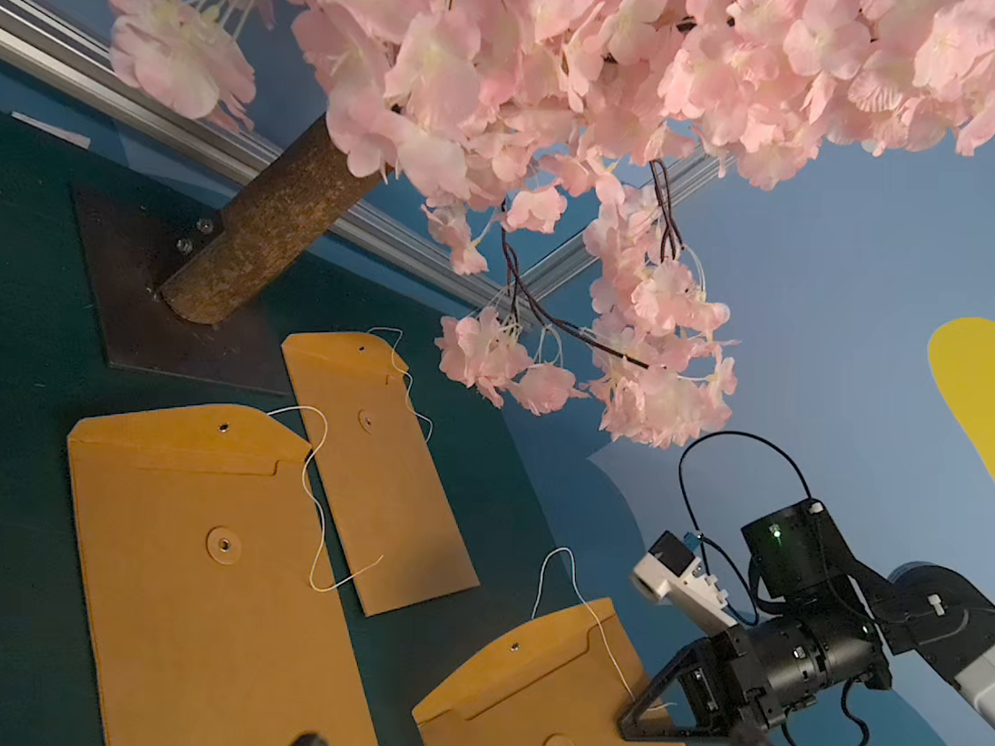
With the gripper as reference, the tree trunk at (302, 192) sits to the left.
Measured along the approach axis, the fingertips are short of the tree trunk at (302, 192) by 33.2 centimeters.
Measured in the wrist cam image, the tree trunk at (302, 192)'s vertical distance from the end effector's aim line is 2.7 centimeters up.
